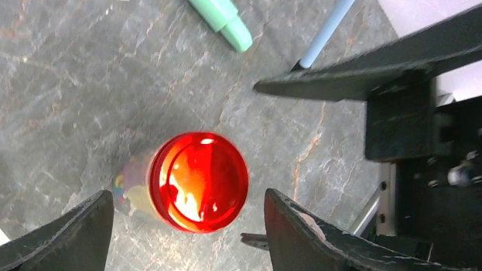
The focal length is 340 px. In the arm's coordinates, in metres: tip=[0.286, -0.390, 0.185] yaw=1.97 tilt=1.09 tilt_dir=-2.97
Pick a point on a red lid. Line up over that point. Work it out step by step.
Red lid: at (199, 172)
Where the gripper would land: (156, 200)
Gap right in the picture: about 0.024 m
Gap up in the picture: about 0.017 m
Picture right, in the arm's axes = (cos(yaw), sin(yaw)) = (cos(1.97), sin(1.97)) = (-0.389, 0.921)
Picture up, in the arm's axes = (-sin(yaw), cos(yaw)) = (-0.921, -0.389)
Move = gap right * picture right + gap up * picture up = 0.024 * (-0.389, 0.921) + 0.017 * (-0.921, -0.389) = (-0.025, 0.015) m
Target = tip + move = (0.286, -0.390) + (-0.025, 0.015) = (0.261, -0.375) m
Distance to move = sqrt((-0.025)^2 + 0.015^2) = 0.029 m
Lined up before the move (within 0.02 m)? 0.029 >= 0.02, so no
